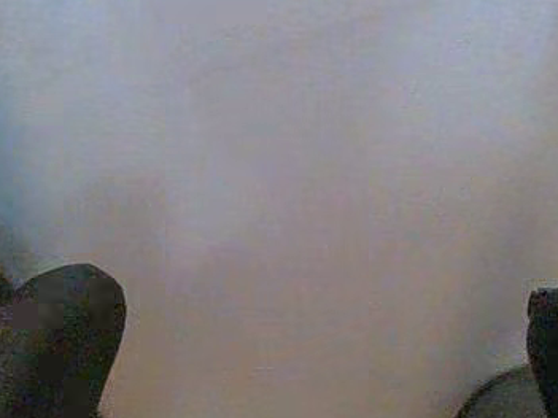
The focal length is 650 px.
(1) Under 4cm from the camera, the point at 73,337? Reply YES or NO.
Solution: NO
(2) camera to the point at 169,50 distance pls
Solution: Close to 34.5cm.
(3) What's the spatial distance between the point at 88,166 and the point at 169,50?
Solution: That's roughly 8.4cm.
